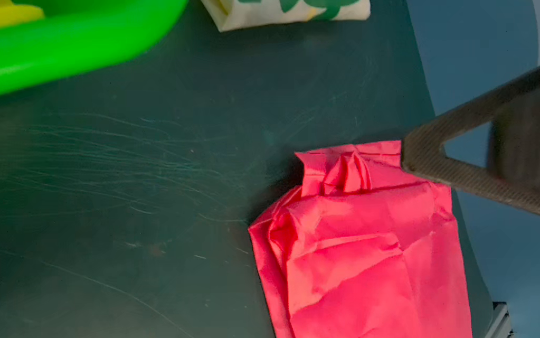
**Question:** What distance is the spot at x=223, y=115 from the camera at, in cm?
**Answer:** The spot at x=223, y=115 lies at roughly 27.1 cm from the camera.

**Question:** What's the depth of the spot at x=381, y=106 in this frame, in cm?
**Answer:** The spot at x=381, y=106 sits 43.2 cm from the camera.

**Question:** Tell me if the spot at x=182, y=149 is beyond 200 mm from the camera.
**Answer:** yes

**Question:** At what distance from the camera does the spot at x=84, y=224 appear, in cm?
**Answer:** The spot at x=84, y=224 sits 18.2 cm from the camera.

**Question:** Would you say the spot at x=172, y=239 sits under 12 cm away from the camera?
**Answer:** no

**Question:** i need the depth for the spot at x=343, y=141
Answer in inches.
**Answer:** The camera is separated from the spot at x=343, y=141 by 14.6 in.

